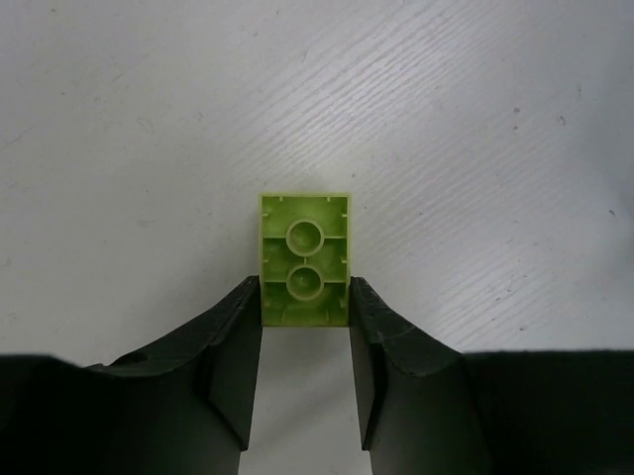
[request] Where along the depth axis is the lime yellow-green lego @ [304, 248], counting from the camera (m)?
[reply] about 0.136 m
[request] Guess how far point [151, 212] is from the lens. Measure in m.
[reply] about 0.154 m
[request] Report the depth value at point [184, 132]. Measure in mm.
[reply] about 150 mm
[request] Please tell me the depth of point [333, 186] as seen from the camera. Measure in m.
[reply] about 0.154 m
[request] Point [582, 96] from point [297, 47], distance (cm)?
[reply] about 11.4 cm
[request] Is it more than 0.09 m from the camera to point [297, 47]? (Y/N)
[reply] Y
